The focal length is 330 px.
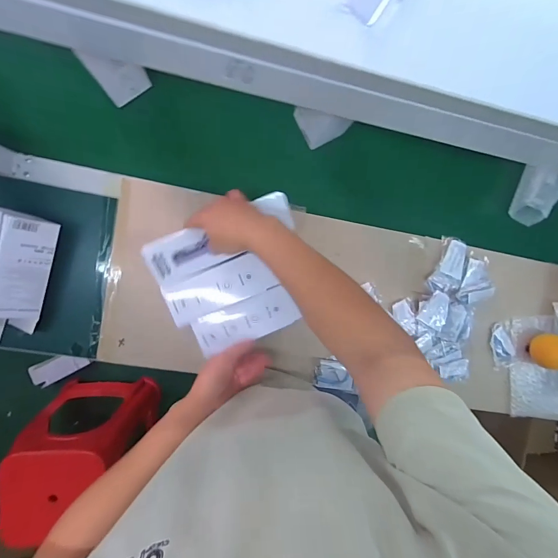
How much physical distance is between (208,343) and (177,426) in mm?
151

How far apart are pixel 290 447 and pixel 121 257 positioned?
46.5cm

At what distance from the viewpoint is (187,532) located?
0.250m

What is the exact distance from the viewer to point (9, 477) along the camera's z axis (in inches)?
37.55

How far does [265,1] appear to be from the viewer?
165 mm

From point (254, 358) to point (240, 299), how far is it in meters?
0.107

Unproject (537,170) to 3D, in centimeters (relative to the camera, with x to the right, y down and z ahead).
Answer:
(51.5, -21.5, 65.1)

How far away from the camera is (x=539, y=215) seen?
0.656 metres

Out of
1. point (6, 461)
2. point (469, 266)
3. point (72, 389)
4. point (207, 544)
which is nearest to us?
point (207, 544)

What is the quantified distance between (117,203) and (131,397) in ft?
3.428

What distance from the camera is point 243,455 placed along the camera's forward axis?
32.9cm

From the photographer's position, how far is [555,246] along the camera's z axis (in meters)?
0.896

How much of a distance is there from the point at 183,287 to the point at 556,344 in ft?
2.486

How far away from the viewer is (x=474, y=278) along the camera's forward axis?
68.0cm

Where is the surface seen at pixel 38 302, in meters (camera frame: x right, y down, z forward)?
(-0.407, 0.041, 0.569)

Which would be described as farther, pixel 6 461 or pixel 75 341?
pixel 6 461

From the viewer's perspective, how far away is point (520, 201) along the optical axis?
0.667m

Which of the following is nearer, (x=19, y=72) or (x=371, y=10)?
(x=371, y=10)

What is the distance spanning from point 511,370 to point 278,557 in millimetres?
710

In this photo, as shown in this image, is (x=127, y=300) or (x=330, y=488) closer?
(x=330, y=488)

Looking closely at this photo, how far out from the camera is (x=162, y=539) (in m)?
0.251

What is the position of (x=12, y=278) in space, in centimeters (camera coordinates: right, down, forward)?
(-42.0, 0.1, 53.2)

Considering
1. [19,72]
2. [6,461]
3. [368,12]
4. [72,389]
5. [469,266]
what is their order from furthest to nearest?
[72,389] > [6,461] > [469,266] > [19,72] > [368,12]
